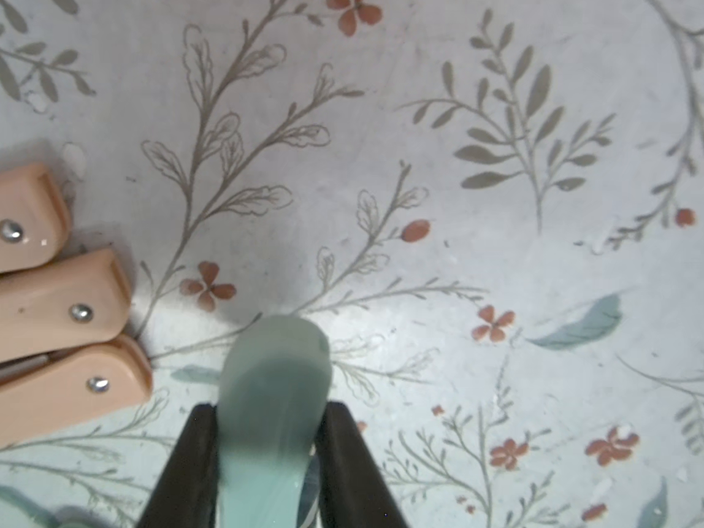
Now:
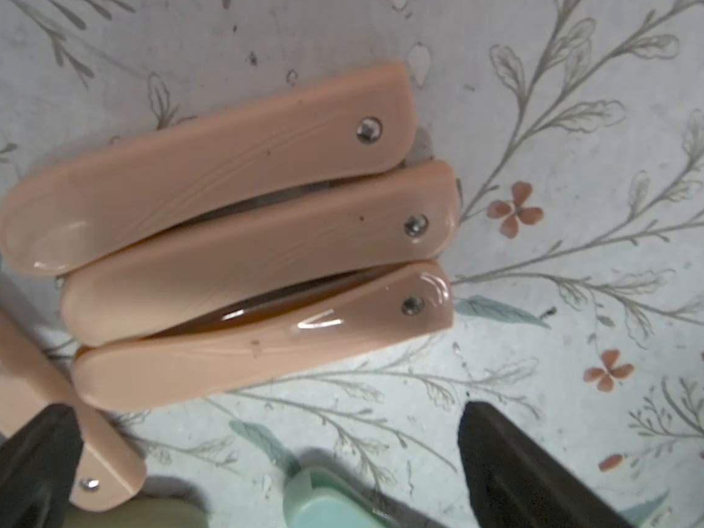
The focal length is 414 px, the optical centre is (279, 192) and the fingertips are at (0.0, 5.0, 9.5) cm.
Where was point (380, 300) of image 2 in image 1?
[63, 381]
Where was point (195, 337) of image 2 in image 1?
out of view
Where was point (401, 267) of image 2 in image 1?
[79, 349]
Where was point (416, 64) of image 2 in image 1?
[72, 160]
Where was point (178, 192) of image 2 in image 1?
out of view
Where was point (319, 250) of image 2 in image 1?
out of view
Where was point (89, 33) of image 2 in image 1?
out of view
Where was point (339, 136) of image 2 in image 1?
out of view
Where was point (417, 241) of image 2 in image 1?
[88, 327]
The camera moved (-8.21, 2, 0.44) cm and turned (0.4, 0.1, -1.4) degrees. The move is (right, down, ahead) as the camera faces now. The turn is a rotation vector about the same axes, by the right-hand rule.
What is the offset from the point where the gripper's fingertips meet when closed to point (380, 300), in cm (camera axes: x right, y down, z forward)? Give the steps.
Match in image 1: (63, 381)
Lens distortion: small
With the camera's turn undone = (63, 381) rotated by (-0.4, -0.1, 1.4) degrees = (57, 379)
Parallax in x = 57 - 380 = -323 px
Pixels from centre = 57 - 279 = -222 px
Depth = (focal length * move right - pixels from centre * move ahead) / parallax = (414 * (-8.21) - (-222) * 0.44) / (-323) = (-3398.94 - (-97.68)) / (-323) = -3301.26 / (-323) = 10.2 cm
Right of the camera ≈ 2.5 cm
Down from the camera ≈ 2.5 cm
From the fingertips = (right, down, depth) - fingertips = (2.5, 2.5, 10.2) - (0.0, 5.0, 9.5) = (2.5, -2.5, 0.7) cm
Between the fingers? no
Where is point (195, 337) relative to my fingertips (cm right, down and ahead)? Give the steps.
Match in image 1: out of view, so can't triangulate
Estimated depth ≈ 10.2 cm
Right of the camera ≈ -2.1 cm
Down from the camera ≈ 3.3 cm
From the fingertips = (right, down, depth) - fingertips = (-2.1, 3.3, 10.2) - (0.0, 5.0, 9.5) = (-2.1, -1.7, 0.7) cm
Between the fingers? maybe
